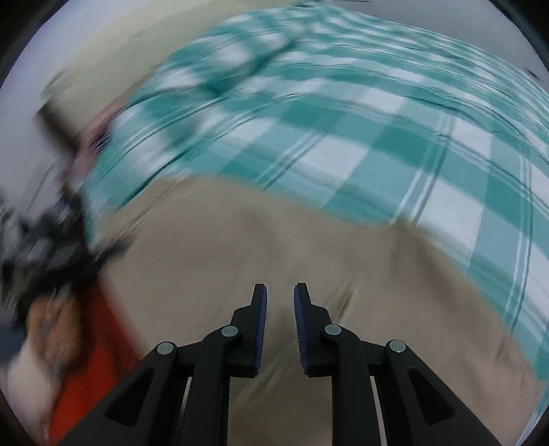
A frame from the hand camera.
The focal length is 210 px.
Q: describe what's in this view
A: A black two-fingered gripper points at a rumpled tan cloth lying by a teal and white checkered fabric, with blurry dark and red-orange shapes at the left.
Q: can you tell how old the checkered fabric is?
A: No, the photo doesn't show how old that fabric is.
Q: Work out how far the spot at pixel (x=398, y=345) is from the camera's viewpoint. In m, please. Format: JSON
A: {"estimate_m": 0.06}
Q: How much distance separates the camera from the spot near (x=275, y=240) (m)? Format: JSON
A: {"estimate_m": 0.20}
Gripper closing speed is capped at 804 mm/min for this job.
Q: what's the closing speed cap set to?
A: 804 mm/min
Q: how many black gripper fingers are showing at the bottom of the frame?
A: two
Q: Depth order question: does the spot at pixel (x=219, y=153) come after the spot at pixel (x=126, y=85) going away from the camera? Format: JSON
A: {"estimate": false}
